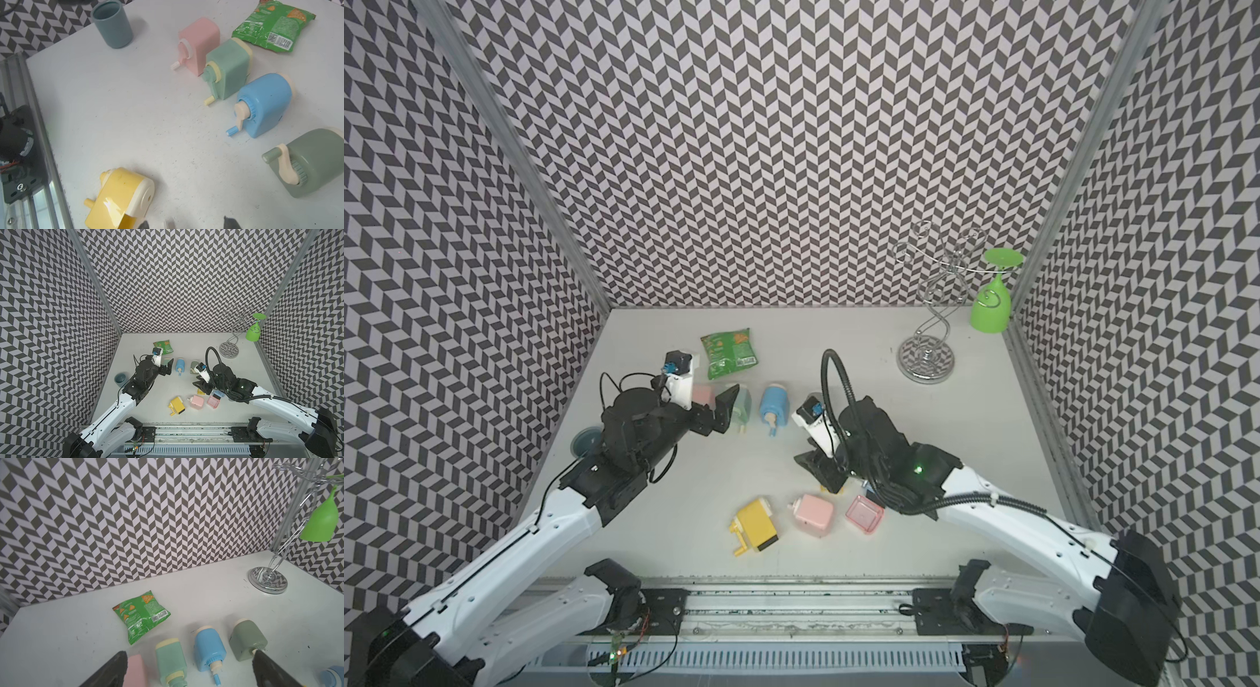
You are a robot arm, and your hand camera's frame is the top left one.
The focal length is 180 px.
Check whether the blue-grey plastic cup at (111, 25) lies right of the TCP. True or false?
False

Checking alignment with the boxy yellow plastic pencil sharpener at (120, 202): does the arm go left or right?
Left

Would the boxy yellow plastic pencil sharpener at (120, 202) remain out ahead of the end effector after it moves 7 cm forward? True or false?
True

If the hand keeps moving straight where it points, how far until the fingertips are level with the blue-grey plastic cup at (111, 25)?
40 cm

